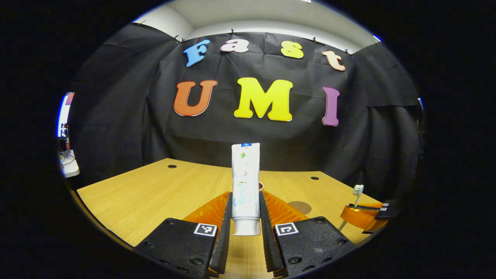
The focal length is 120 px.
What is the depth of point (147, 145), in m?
0.643
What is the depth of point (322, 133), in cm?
64.0
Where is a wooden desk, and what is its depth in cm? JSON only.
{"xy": [155, 193], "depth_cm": 31.4}
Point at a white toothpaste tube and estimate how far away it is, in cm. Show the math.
Location: (245, 182)
Edge pixels: (232, 189), (259, 189)
Apparent span = 259 - 232 = 27 px
Physical span: about 2.7 cm
Depth = focal length * physical span / apparent span = 120 * 2.7 / 27 = 12.0 cm
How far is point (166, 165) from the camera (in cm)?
58.3
